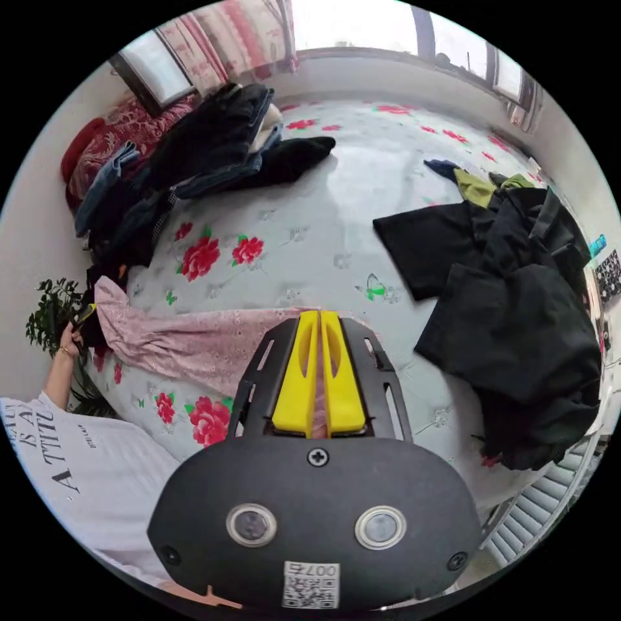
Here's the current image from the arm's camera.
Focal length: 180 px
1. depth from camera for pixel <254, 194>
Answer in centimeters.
45.5 centimetres
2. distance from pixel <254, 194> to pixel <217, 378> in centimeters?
50.6 centimetres
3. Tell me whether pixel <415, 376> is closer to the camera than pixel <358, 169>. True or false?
true
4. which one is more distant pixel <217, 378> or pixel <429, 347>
pixel <217, 378>
